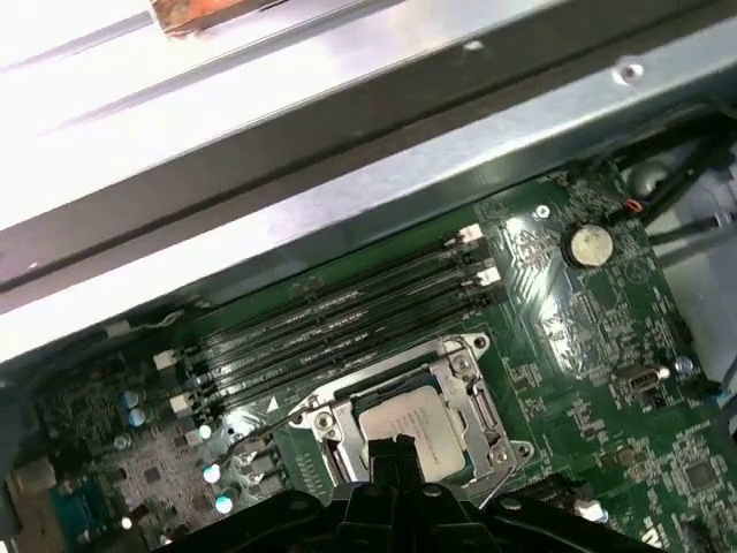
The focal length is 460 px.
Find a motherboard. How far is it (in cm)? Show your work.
Location: (510, 333)
Edges: (99, 358), (697, 358)
Size in the image = 697 − 99 = 598 px
Actual size ≈ 28.8 cm
Depth = focal length × actual size ÷ size in the image = 460 × 28.8 ÷ 598 = 22.2 cm
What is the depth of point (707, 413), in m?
0.218
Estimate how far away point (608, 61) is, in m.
0.070
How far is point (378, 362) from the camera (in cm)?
21.6
